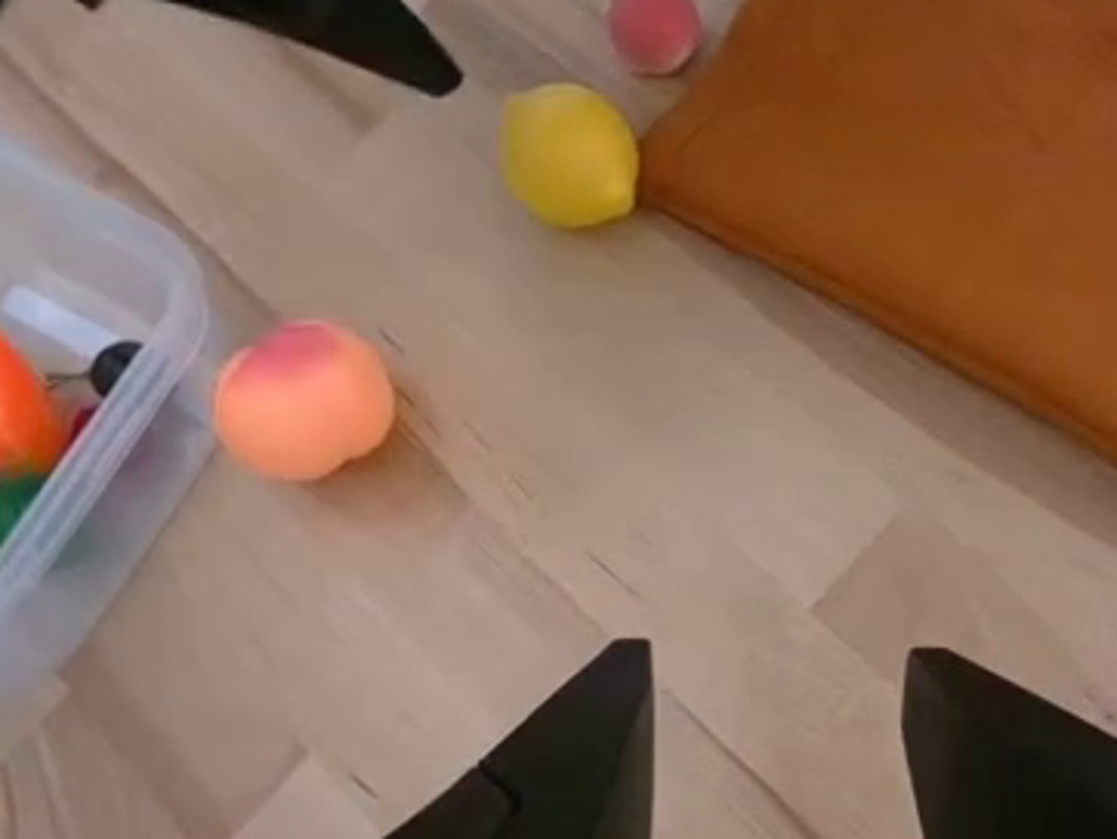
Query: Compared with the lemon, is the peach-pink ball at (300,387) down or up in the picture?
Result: down
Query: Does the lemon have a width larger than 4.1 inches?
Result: nope
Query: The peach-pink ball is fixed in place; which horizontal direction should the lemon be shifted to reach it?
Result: left
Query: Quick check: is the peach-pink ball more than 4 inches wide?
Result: nope
